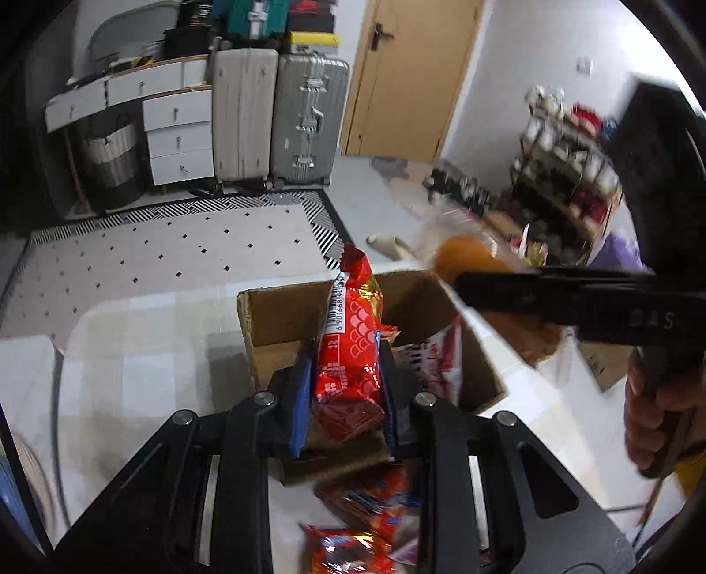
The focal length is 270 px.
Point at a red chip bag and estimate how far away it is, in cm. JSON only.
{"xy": [347, 403], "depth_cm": 9.3}
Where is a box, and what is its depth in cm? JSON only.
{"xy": [278, 317], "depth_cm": 32.5}
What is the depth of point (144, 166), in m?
1.232
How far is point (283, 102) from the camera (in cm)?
124.9
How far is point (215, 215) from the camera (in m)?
1.380
